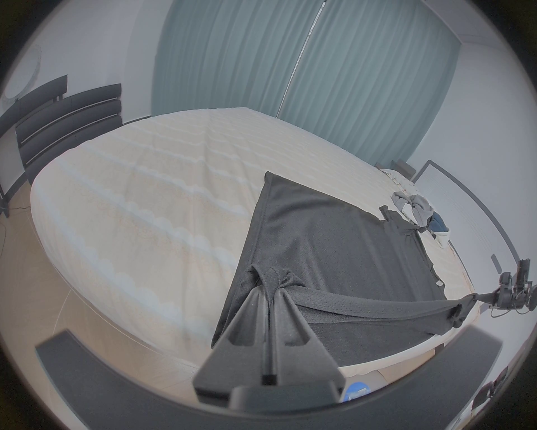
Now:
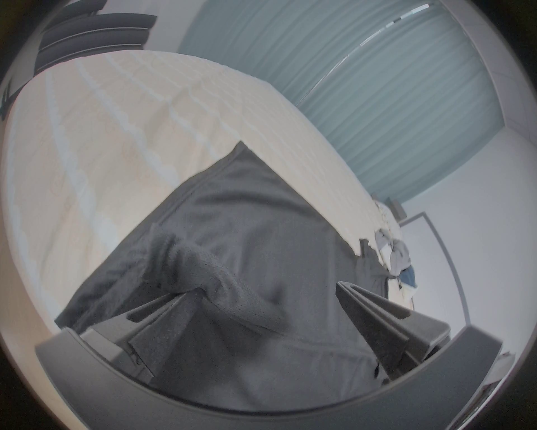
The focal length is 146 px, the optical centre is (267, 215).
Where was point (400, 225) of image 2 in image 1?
[413, 181]
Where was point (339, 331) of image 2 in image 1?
[390, 278]
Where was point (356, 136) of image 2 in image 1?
[339, 119]
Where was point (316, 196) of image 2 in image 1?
[332, 188]
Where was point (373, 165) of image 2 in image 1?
[365, 137]
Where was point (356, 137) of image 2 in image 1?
[339, 120]
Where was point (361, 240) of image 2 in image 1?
[380, 208]
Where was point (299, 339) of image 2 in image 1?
[364, 286]
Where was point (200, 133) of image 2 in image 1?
[238, 177]
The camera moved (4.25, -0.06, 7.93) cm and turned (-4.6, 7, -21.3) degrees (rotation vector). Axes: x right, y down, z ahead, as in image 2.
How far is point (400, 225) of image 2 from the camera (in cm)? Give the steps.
In image 1: (413, 181)
Lens distortion: too large to triangulate
Depth ~ 129.5 cm
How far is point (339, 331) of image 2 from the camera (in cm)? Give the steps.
In image 1: (390, 278)
Lens distortion: too large to triangulate
Depth ~ 16.7 cm
